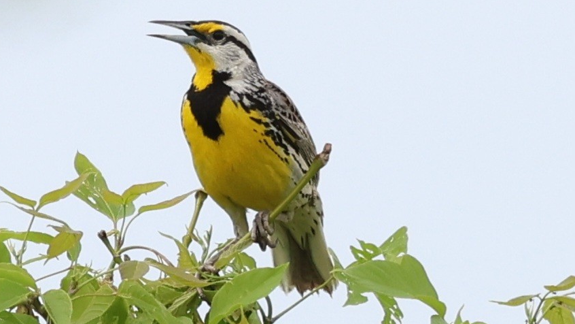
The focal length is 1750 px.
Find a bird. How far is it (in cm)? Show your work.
Position in the image: (251, 150)
Endpoints: (193, 22), (328, 291)
Span in pixels = sqrt((328 - 193)^2 + (291 - 22)^2) = 301 px
Actual span ≈ 20.0 cm
Depth = focal length * actual span / span in pixels = 1750 * 20.0 / 301 = 116.3 cm
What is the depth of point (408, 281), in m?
0.657
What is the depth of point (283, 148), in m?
1.162
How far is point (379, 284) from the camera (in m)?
0.657
